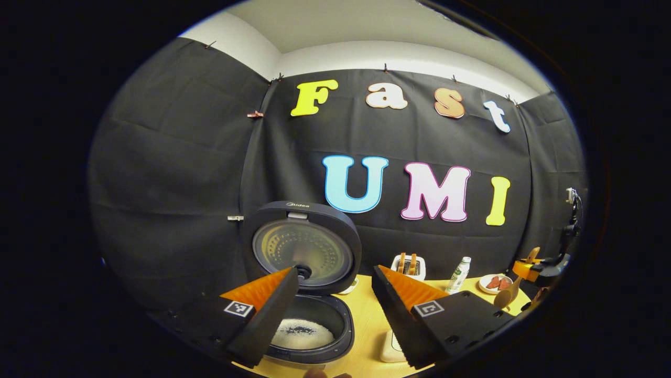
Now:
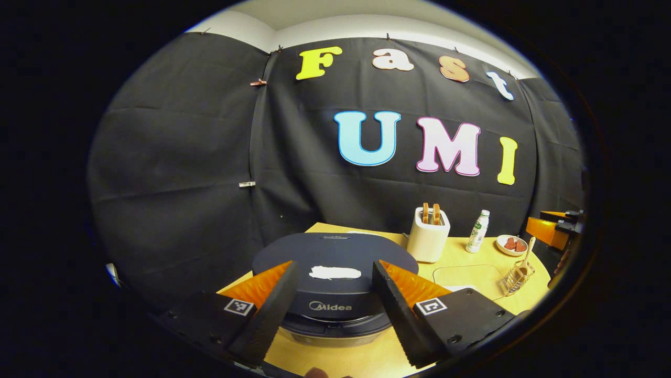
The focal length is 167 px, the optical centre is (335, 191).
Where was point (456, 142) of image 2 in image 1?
[443, 188]
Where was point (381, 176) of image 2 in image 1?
[364, 222]
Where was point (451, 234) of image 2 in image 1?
[429, 279]
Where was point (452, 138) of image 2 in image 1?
[439, 184]
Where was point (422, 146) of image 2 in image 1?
[408, 194]
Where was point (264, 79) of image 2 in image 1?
[261, 111]
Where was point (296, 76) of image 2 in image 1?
[291, 112]
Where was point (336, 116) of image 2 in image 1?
[325, 160]
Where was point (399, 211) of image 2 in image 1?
[380, 256]
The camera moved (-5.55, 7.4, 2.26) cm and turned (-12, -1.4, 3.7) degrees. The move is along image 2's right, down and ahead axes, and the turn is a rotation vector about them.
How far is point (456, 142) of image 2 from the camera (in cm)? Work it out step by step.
In image 1: (443, 188)
Lens distortion: too large to triangulate
Depth ≈ 61.9 cm
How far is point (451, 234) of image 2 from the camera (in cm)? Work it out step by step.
In image 1: (429, 279)
Lens distortion: too large to triangulate
Depth ≈ 68.3 cm
